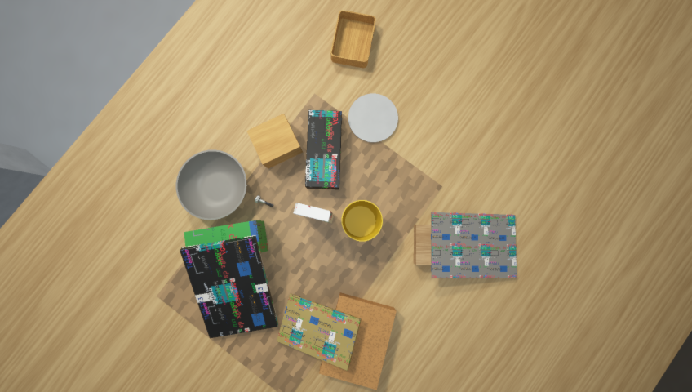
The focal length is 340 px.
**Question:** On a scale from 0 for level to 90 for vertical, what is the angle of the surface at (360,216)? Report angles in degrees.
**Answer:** 0

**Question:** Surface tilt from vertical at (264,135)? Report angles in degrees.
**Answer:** 90

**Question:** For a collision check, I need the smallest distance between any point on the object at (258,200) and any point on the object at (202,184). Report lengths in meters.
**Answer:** 0.021

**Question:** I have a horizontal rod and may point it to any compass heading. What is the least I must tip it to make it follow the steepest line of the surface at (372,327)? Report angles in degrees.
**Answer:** 0

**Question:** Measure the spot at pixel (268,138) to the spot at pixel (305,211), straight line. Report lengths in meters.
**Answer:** 0.179

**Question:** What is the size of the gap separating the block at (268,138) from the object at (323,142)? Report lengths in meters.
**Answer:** 0.010

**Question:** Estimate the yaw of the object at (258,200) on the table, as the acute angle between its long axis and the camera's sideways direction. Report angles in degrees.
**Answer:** 24

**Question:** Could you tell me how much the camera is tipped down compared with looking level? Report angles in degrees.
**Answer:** 85

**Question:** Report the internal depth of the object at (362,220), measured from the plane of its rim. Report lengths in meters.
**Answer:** 0.064

